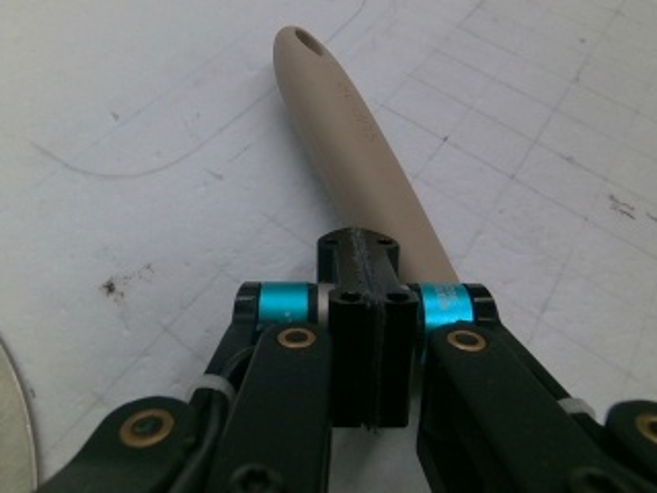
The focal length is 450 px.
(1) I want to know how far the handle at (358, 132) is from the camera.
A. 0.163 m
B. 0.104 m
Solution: B
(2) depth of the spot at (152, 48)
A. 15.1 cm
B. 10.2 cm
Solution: A
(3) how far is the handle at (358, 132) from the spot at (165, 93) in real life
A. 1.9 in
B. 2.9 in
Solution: B
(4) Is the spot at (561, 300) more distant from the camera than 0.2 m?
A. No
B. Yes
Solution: A
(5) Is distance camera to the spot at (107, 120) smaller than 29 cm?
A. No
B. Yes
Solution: B
